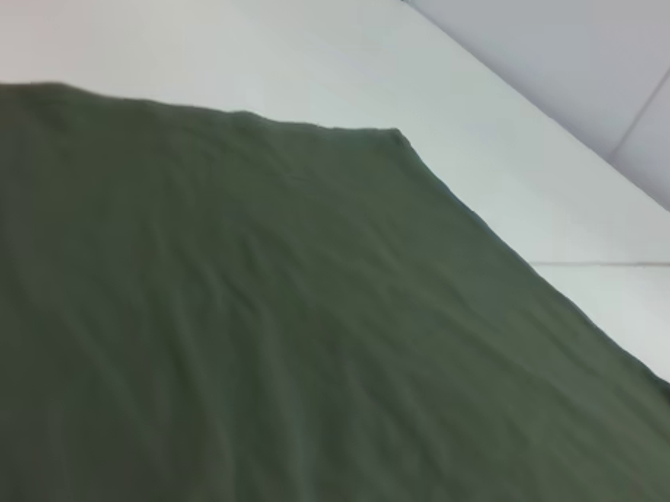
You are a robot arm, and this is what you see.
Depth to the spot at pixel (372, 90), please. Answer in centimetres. 88.4
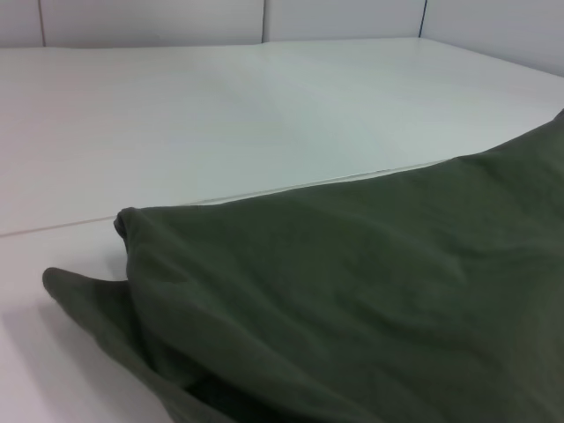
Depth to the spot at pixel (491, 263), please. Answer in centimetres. 37.4
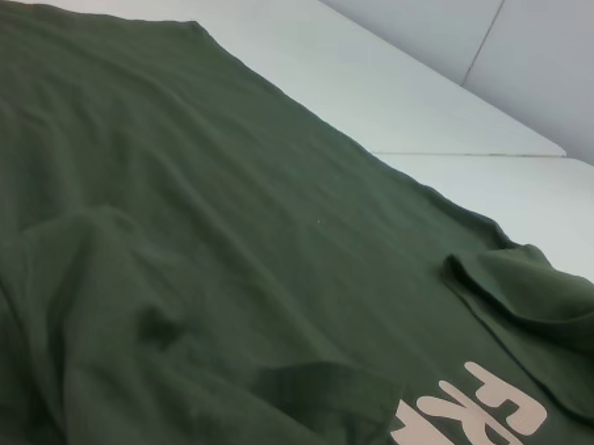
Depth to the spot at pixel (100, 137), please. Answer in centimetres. 50.0
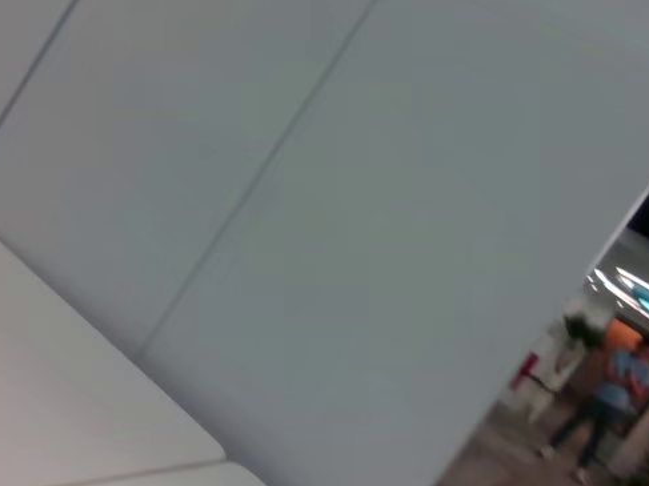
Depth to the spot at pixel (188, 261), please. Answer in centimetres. 102.7
